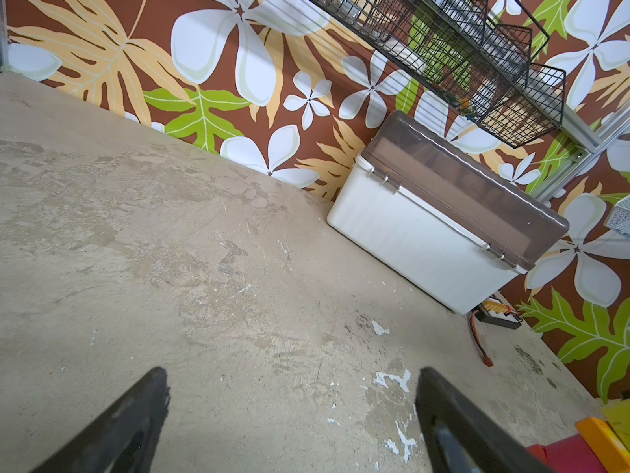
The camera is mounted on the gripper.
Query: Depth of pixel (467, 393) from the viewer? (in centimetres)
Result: 38.3 centimetres
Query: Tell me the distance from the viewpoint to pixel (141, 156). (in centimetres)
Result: 37.4 centimetres
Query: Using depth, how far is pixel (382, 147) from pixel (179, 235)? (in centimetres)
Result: 33.6 centimetres
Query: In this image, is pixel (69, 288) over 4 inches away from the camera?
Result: Yep
